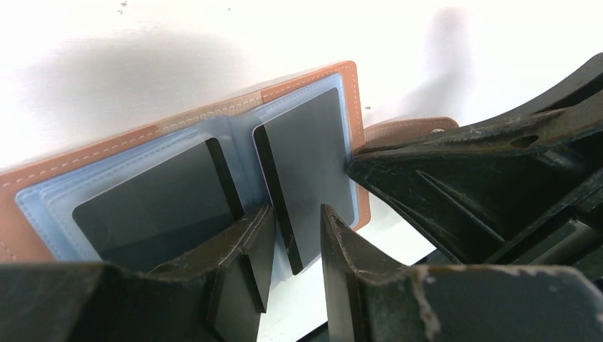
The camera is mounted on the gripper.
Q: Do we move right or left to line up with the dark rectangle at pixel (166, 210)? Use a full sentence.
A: Aligning the TCP with the dark rectangle at pixel (166, 210) requires a shift to the left.
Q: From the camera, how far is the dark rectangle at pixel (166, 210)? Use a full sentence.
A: Along the camera's viewing axis, the dark rectangle at pixel (166, 210) is 4.6 inches out.
